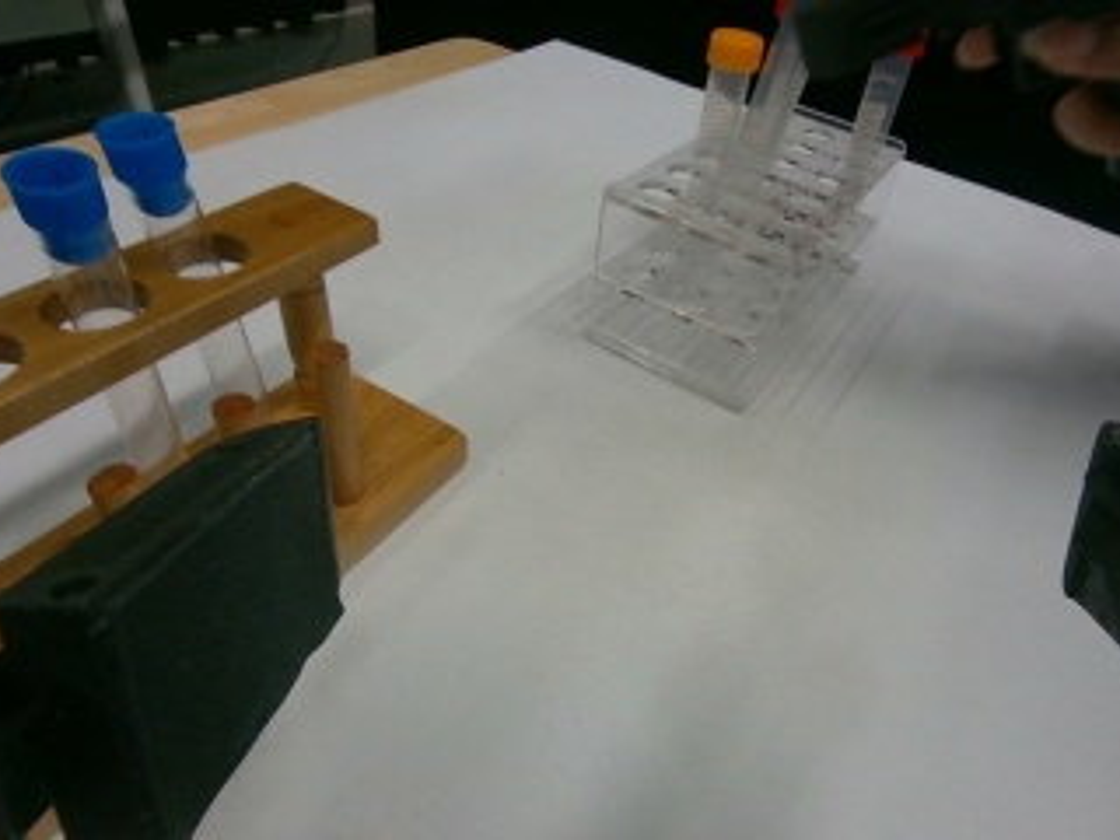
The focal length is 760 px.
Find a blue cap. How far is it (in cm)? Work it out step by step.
Position in the image: (141, 152)
Endpoints: (130, 114), (163, 213)
Span in the image = √((163 - 130)² + (213 - 114)²) = 104 px
Physical span ≈ 2.3 cm
Distance = focal length · physical span / span in the image = 760 · 2.3 / 104 = 16.8 cm
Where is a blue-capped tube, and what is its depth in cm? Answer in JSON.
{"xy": [50, 176], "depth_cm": 15.2}
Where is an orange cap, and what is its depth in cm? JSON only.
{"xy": [736, 43], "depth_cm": 29.6}
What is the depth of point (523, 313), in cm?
34.7
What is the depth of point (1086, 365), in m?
0.38
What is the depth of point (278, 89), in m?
0.54
